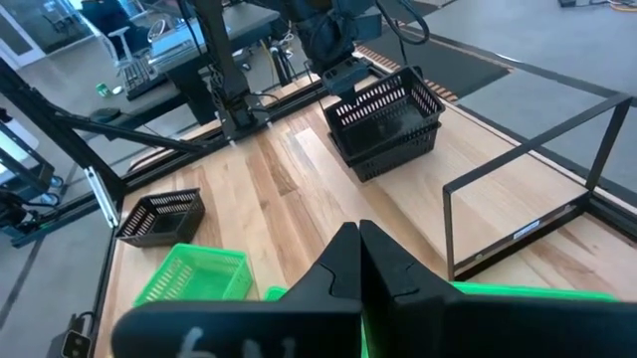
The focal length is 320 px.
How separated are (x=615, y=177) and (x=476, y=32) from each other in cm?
184.8

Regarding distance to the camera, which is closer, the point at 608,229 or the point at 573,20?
the point at 608,229

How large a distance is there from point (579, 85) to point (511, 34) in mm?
897

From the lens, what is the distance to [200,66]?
1.133 meters

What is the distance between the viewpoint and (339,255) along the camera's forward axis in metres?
0.078

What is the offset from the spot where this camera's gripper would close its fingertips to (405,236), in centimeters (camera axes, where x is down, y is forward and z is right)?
(6.4, 37.0, 11.2)

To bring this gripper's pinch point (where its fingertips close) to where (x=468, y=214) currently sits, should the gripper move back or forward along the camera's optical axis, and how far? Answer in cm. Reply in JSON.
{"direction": "forward", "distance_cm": 31.4}

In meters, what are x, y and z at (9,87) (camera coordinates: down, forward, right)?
(-0.176, 0.601, -0.588)

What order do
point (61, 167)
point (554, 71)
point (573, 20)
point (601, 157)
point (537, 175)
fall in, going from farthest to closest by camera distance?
point (61, 167) > point (573, 20) > point (554, 71) > point (537, 175) > point (601, 157)

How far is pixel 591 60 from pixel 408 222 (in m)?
2.274

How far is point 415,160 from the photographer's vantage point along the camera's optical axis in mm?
539

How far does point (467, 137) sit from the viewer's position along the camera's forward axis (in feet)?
1.763

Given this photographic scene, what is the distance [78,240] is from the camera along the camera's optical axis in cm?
248.2

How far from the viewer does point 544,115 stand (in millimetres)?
1756

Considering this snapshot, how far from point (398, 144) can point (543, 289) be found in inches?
10.71

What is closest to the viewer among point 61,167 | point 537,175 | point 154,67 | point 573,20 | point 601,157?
point 601,157

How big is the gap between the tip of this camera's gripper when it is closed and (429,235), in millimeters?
345

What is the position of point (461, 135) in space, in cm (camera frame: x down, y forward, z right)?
(-7.6, 54.7, 23.5)

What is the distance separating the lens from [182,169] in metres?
0.828

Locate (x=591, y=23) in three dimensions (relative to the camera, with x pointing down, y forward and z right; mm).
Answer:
(-1116, 2269, 1904)

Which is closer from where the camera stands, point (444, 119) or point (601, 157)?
point (601, 157)

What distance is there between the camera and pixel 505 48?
7.847 ft

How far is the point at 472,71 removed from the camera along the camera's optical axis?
230.1 centimetres

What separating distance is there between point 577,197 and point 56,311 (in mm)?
2612

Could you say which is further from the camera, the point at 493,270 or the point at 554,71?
the point at 554,71

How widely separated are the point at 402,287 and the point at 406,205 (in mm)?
426

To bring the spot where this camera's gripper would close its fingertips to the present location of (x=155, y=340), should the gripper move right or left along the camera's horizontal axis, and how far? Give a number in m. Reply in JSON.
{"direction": "left", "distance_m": 0.029}
